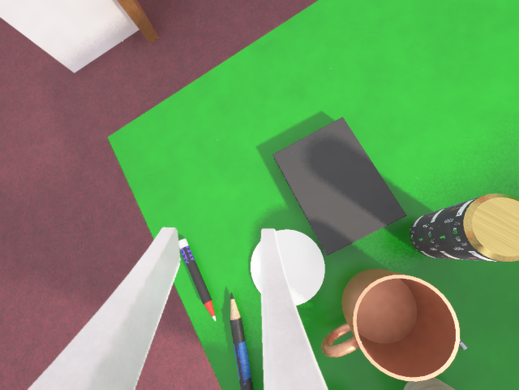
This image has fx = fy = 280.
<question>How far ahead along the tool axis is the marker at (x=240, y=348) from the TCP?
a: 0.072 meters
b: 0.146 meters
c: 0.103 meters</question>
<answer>b</answer>
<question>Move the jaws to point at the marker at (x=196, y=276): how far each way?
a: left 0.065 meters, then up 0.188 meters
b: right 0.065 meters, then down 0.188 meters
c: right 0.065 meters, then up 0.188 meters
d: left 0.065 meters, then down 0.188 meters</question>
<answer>d</answer>
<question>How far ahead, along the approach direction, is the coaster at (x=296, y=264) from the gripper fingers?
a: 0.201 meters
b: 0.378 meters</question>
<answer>a</answer>
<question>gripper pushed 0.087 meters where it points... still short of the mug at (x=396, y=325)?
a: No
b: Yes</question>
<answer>b</answer>
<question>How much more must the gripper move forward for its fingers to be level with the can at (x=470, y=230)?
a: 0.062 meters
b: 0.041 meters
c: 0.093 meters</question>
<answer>c</answer>
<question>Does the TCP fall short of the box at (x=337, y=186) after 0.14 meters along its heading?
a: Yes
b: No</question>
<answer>a</answer>
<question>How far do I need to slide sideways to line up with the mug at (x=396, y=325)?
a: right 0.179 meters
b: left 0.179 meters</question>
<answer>a</answer>
